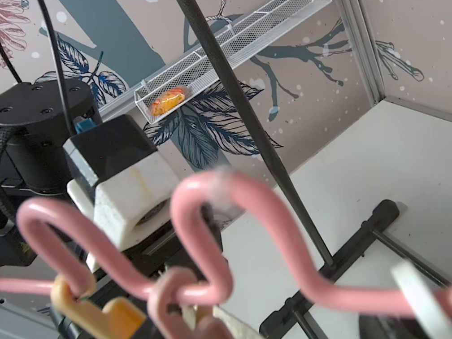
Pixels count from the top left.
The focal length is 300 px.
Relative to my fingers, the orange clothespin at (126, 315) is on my left.
